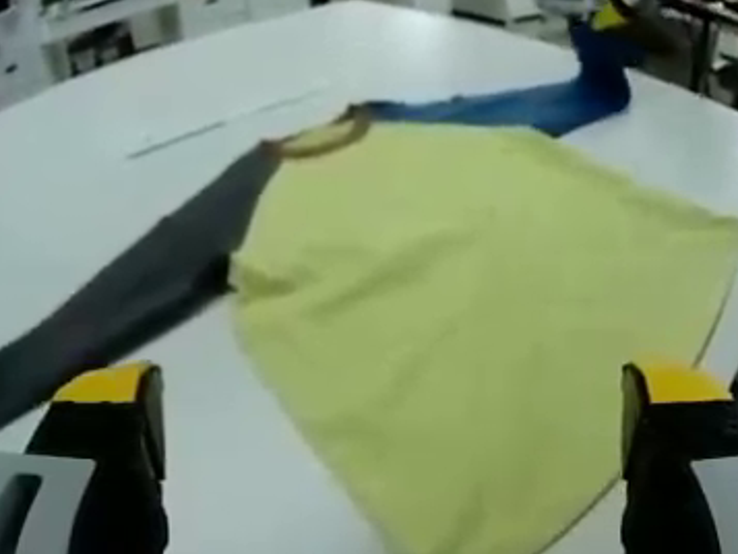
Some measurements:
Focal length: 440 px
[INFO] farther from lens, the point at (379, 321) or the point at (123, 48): The point at (123, 48)
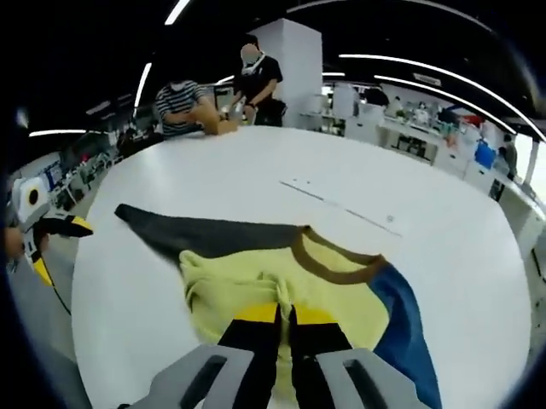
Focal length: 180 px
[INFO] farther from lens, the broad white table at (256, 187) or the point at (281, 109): The point at (281, 109)
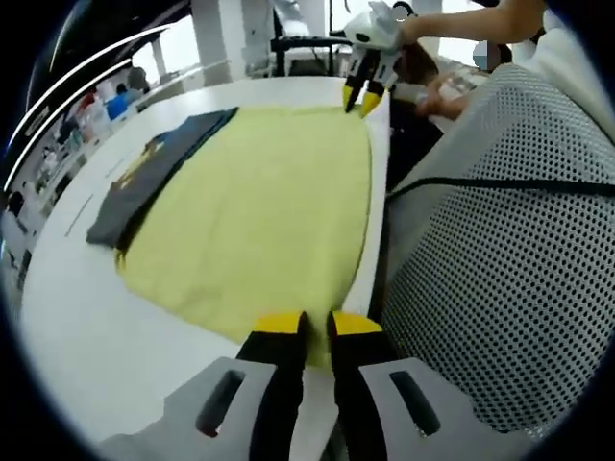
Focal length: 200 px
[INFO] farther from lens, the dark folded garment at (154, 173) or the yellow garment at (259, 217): The dark folded garment
